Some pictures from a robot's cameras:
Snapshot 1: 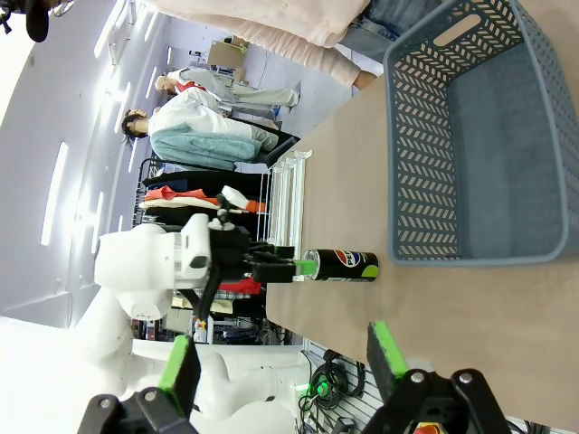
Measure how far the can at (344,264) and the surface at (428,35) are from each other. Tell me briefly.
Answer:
Close to 38.3 centimetres.
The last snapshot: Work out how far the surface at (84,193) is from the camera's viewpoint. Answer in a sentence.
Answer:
It's about 359.5 centimetres away.
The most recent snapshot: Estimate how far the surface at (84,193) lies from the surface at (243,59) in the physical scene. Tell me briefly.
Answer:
332.5 centimetres or so.
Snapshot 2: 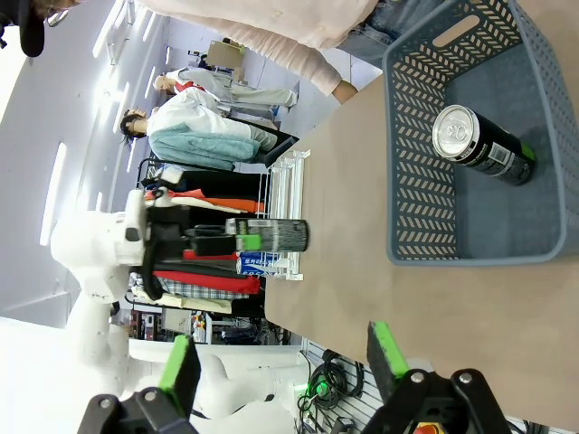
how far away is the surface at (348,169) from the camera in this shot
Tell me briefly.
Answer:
Maybe 73.1 centimetres.
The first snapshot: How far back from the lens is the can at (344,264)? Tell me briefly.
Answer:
Around 54.9 centimetres.
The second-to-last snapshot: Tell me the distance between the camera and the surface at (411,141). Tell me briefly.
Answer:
About 40.7 centimetres.
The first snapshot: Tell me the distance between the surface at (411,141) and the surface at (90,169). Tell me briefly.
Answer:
Around 432.5 centimetres, point to point.
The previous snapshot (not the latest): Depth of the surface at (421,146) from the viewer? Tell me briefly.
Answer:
Close to 41.4 centimetres.
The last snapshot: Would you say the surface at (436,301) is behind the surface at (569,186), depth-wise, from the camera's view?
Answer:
yes
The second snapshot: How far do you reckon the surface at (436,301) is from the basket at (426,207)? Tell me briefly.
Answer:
About 15.0 centimetres, straight-line.
